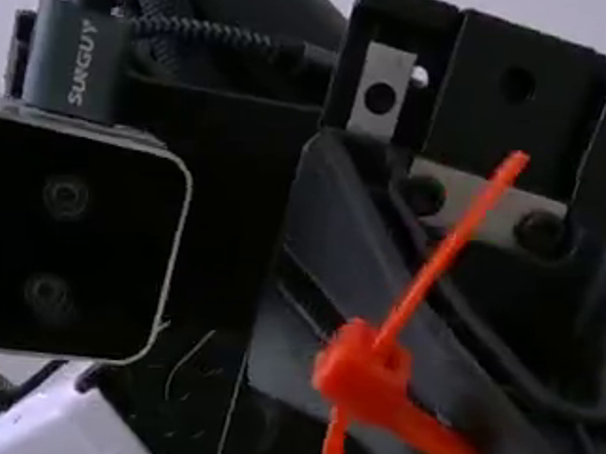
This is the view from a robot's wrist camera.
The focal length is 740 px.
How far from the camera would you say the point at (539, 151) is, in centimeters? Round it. Approx. 14 cm.
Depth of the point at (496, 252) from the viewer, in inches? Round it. Approx. 5 in.
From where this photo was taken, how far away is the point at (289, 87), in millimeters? Approx. 199 mm.
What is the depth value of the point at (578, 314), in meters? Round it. Approx. 0.12 m.
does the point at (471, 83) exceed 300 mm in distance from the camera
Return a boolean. False
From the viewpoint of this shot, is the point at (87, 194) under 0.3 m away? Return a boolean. True
